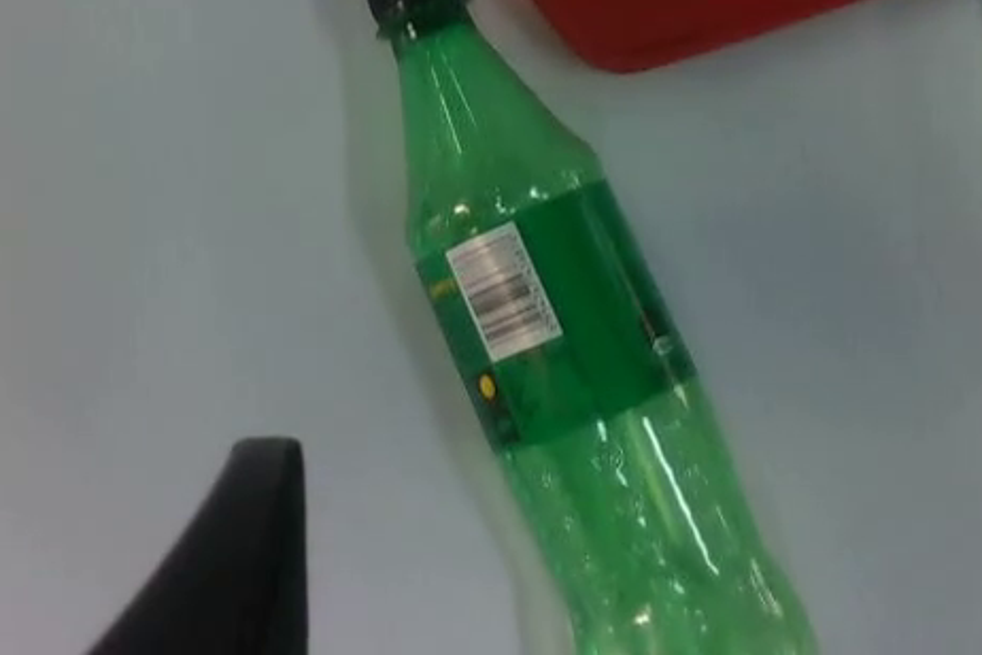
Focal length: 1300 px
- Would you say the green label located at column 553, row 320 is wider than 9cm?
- No
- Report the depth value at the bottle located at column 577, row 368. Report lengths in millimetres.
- ~359mm
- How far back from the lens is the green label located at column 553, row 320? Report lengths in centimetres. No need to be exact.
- ~36cm
